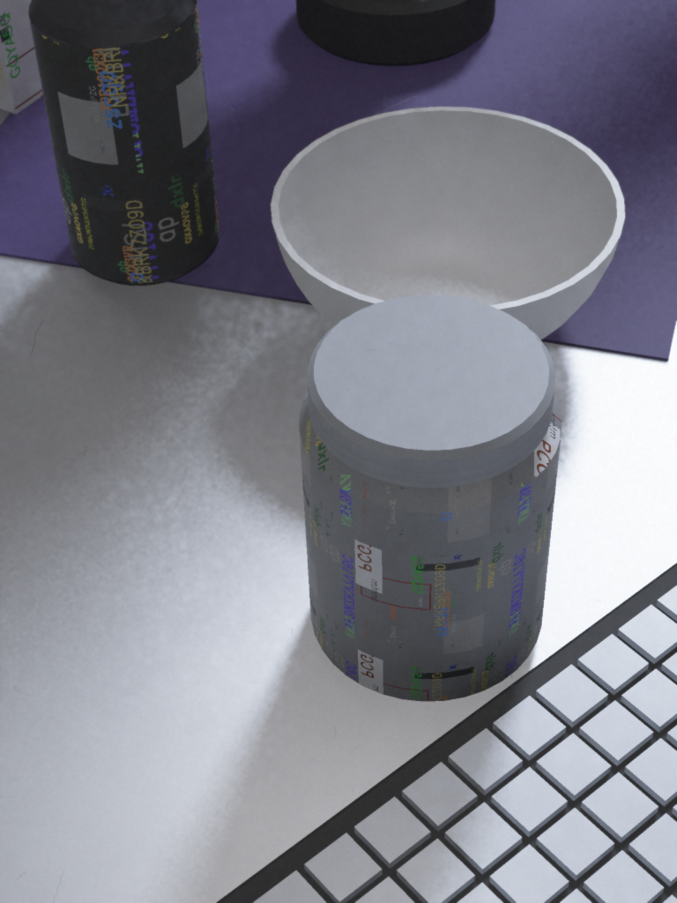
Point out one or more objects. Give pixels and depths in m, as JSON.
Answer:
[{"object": "can", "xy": [129, 134], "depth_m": 0.616}]

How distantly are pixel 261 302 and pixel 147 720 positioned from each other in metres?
0.219

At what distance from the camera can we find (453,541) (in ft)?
1.485

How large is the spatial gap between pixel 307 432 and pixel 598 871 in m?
0.153

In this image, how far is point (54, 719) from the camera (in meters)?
0.512

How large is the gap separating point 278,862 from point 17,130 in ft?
1.438

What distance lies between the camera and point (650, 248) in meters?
0.683

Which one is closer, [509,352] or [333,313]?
[509,352]

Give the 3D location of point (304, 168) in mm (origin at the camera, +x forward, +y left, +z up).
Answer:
(644, 14, 117)

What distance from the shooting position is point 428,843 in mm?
459

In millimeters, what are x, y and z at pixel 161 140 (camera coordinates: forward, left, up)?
(623, 71, 124)

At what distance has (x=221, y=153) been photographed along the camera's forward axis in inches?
29.34

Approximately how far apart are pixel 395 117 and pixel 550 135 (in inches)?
2.61

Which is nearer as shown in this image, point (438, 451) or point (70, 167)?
point (438, 451)

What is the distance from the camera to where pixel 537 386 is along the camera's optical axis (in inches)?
17.77

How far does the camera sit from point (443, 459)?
43.3 centimetres

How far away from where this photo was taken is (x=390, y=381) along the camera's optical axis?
0.455m

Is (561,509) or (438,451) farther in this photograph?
(561,509)
